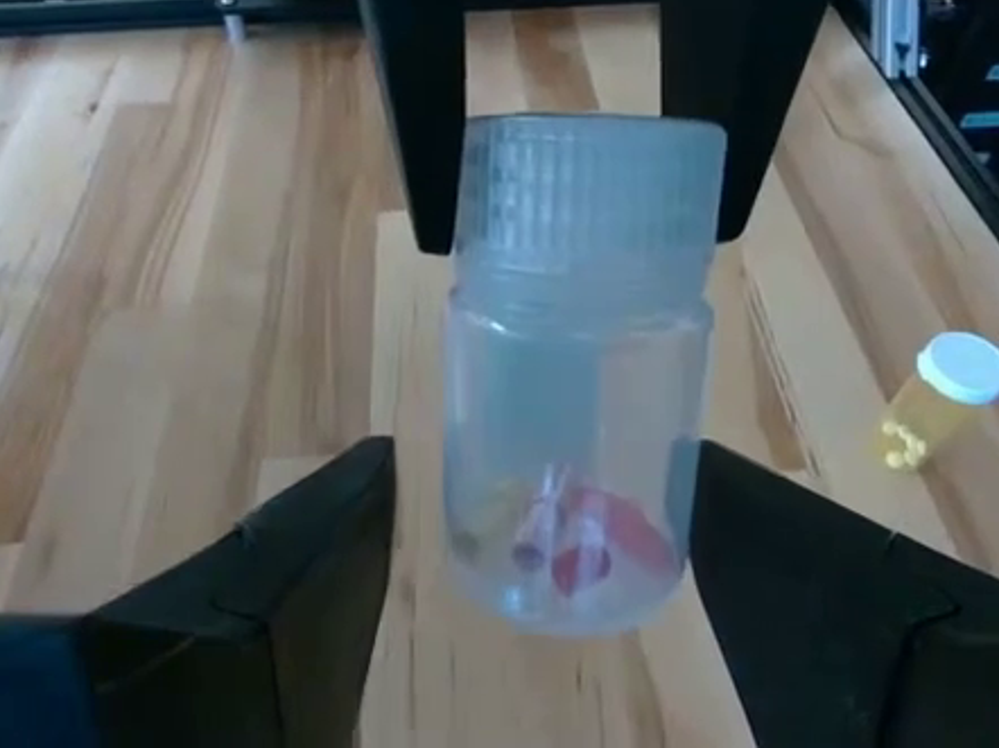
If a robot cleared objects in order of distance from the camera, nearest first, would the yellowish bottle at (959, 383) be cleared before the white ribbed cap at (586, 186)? no
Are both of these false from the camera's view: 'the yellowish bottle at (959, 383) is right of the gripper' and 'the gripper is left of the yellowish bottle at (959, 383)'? no
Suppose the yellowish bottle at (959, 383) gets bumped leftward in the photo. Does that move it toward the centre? yes
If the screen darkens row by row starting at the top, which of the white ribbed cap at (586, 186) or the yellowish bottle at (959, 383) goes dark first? the white ribbed cap
